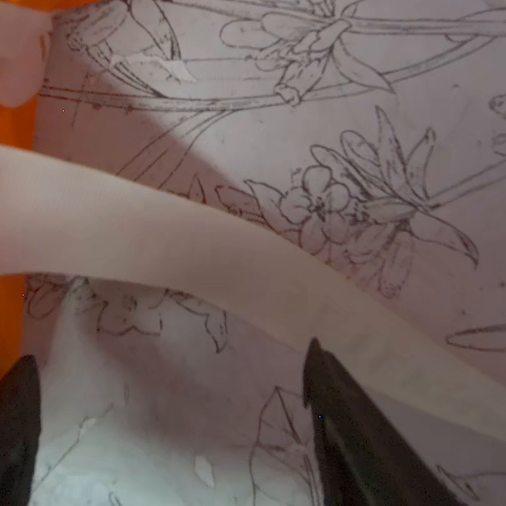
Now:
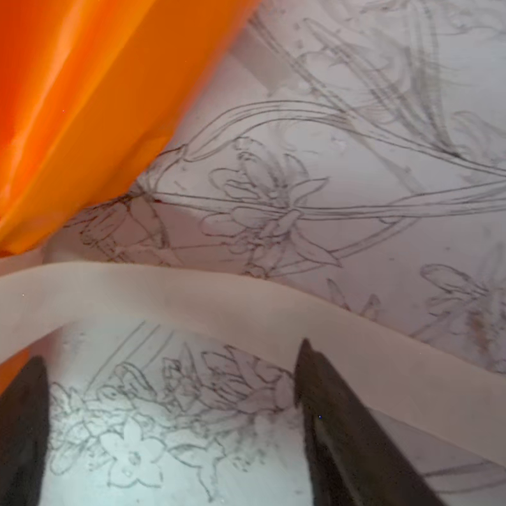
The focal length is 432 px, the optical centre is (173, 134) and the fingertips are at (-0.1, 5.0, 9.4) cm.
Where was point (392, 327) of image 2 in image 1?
[448, 167]
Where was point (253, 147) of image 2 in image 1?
out of view
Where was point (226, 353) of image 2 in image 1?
[245, 188]
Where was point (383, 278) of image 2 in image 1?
[443, 108]
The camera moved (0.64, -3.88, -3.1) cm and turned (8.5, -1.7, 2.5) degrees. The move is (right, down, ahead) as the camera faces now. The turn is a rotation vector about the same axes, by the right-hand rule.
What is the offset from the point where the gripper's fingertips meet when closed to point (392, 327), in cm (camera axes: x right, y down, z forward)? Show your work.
In image 1: (448, 167)
Lens distortion: small, but non-square pixels can throw off triangulation
Depth ~ 14.7 cm
Right of the camera ~ 7.4 cm
Down from the camera ~ 6.2 cm
Offset = (right, down, depth) - fingertips = (7.4, 6.2, 14.7) - (-0.1, 5.0, 9.4) = (7.5, 1.2, 5.3) cm
Between the fingers? no
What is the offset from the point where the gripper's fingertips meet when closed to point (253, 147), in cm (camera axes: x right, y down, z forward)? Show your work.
In image 1: out of view, so can't triangulate
Depth ~ 15.6 cm
Right of the camera = (x - centre x) * depth / focal length = (253 - 173) * 15.6 / 432 = 2.9 cm
Down from the camera = (y - centre y) * depth / focal length = (147 - 134) * 15.6 / 432 = 0.5 cm
Offset = (right, down, depth) - fingertips = (2.9, 0.5, 15.6) - (-0.1, 5.0, 9.4) = (3.0, -4.5, 6.2) cm
Between the fingers? no
